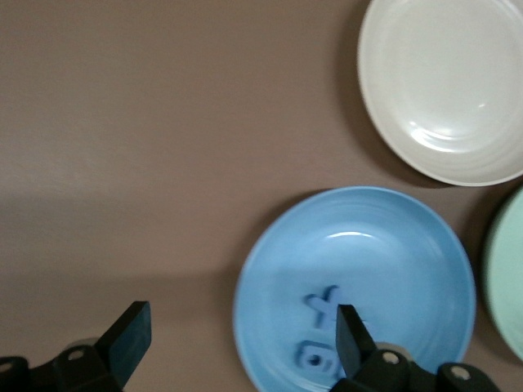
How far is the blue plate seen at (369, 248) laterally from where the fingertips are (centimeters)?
Right by 10.0 cm

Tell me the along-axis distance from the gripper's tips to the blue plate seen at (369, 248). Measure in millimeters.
105 mm

